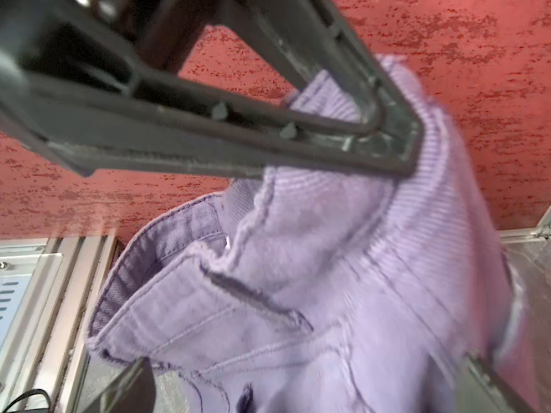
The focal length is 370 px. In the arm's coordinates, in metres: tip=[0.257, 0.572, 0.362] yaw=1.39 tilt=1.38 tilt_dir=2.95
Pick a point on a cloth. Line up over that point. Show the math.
Cloth: at (314, 291)
Going straight down, the gripper lands: below the image
Error right in the image: about 0.004 m
Error up in the image: about 0.025 m
Image right, in the arm's axes = (cos(yaw), sin(yaw)) = (cos(1.39), sin(1.39)) = (0.180, 0.984)
Image up, in the arm's axes = (-sin(yaw), cos(yaw)) = (-0.984, 0.180)
Move = error right * image right + error up * image up = 0.004 * (0.180, 0.984) + 0.025 * (-0.984, 0.180) = (-0.024, 0.008) m
New position = tip + move = (0.257, 0.572) + (-0.024, 0.008) = (0.233, 0.580) m
Distance to move = sqrt((-0.024)^2 + 0.008^2) = 0.025 m
Already lined up (within 0.02 m)? 0.025 >= 0.02, so no
